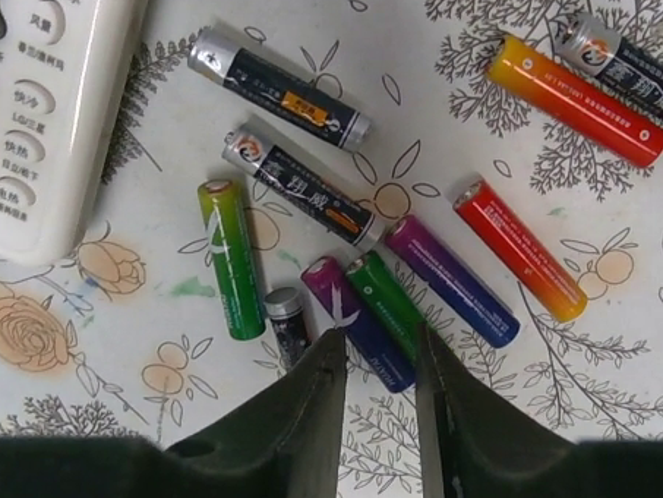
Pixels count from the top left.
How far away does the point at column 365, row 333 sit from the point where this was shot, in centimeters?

15.2 centimeters

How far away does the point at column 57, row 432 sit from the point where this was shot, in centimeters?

19.6 centimeters

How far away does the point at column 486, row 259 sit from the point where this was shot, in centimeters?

14.8 centimeters

